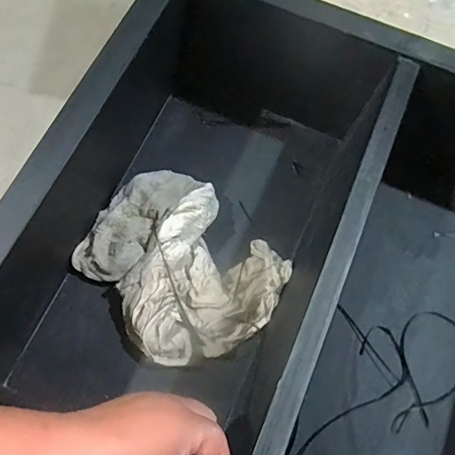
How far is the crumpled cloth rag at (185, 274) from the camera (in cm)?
48.3
